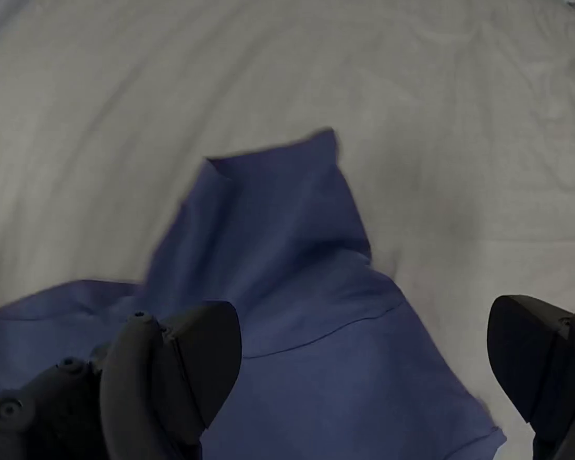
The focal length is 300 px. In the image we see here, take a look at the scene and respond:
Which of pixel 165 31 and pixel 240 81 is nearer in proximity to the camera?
pixel 240 81

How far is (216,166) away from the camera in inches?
10.82

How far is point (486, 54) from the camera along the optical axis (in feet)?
0.941

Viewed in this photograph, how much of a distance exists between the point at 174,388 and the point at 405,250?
0.668ft

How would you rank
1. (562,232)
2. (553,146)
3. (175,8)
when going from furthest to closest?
(175,8)
(553,146)
(562,232)

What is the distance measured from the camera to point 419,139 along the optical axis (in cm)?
25.9

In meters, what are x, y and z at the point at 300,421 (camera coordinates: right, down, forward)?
(0.000, 0.148, 0.203)

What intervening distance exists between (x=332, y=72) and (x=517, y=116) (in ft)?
0.754

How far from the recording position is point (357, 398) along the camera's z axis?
20.1cm

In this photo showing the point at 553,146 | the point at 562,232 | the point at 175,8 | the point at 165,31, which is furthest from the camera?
the point at 175,8

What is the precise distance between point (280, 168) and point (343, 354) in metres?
0.163

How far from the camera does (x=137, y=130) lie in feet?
1.005

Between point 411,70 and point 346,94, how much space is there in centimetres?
9.2

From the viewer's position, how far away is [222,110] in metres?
0.300

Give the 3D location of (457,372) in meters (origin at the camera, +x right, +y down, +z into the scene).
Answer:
(0.122, 0.120, 0.193)

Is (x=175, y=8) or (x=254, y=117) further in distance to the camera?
(x=175, y=8)

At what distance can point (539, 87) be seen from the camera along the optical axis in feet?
0.838

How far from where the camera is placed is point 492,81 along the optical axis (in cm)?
27.0

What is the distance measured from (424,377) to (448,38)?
0.415 metres

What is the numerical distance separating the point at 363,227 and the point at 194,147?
0.599 feet

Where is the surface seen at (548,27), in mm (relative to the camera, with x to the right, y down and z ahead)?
(470, -363, 300)

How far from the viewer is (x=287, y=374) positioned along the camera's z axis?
0.215m

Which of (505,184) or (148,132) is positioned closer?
(505,184)
